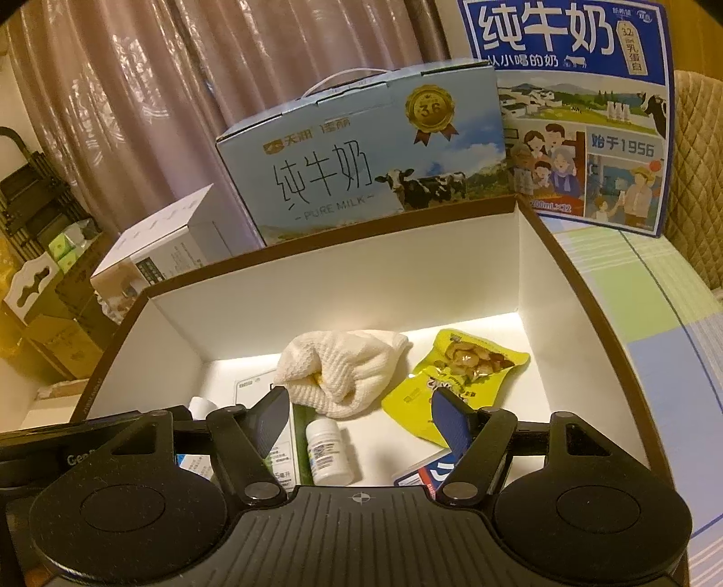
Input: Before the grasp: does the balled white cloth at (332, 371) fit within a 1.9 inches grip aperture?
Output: No.
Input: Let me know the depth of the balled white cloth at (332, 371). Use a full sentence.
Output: The distance from the camera to the balled white cloth at (332, 371) is 9.5 inches.
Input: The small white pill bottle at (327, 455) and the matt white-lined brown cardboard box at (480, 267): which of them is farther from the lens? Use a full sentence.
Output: Of the small white pill bottle at (327, 455) and the matt white-lined brown cardboard box at (480, 267), the one with the larger depth is the matt white-lined brown cardboard box.
